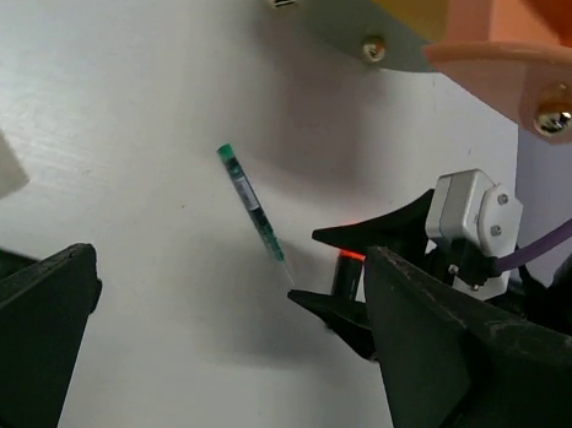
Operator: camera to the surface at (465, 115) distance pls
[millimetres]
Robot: 690 mm
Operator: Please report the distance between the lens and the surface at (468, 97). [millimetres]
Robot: 694 mm
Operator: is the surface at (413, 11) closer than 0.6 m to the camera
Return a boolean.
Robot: true
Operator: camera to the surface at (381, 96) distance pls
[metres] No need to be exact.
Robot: 0.55 m
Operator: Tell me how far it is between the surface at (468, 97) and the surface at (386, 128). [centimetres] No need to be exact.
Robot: 21 cm
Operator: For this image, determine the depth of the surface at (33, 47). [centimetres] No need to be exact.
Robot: 28 cm
